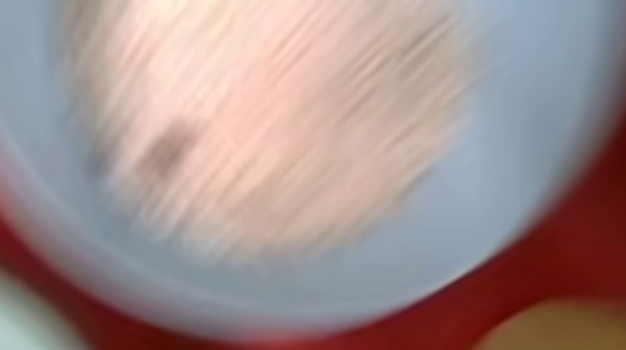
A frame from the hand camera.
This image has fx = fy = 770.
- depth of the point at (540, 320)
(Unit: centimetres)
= 19.1
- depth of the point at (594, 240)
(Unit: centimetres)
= 19.8
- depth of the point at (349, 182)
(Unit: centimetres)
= 17.4
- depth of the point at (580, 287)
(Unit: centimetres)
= 20.0
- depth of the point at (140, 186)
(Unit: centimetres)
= 16.6
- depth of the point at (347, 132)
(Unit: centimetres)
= 17.2
